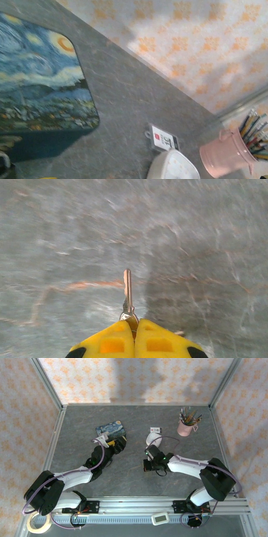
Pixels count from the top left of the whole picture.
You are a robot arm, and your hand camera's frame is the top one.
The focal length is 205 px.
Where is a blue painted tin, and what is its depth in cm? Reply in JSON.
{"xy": [32, 79], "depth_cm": 17.9}
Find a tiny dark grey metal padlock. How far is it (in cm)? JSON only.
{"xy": [0, 170], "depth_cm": 16.7}
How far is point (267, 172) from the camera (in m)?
0.706
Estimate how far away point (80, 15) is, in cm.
45.8
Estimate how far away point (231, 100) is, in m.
0.828
